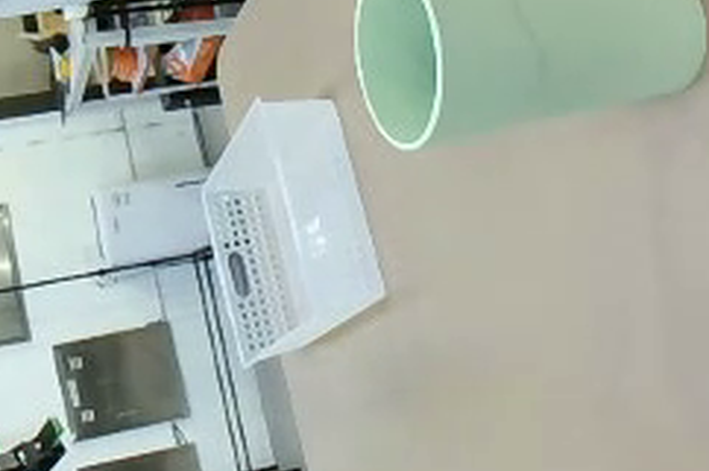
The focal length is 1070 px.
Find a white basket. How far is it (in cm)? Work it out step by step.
Position in the image: (323, 253)
Edges: (255, 107), (316, 336)
Span in the image = sqrt((316 - 255)^2 + (336 - 107)^2) = 237 px
Physical span: about 23.6 cm
Depth = focal length * physical span / span in the image = 1070 * 23.6 / 237 = 106.5 cm
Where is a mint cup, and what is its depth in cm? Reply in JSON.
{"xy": [467, 48], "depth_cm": 43.4}
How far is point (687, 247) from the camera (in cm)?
55.0
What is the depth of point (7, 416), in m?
4.141
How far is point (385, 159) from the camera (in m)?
0.882
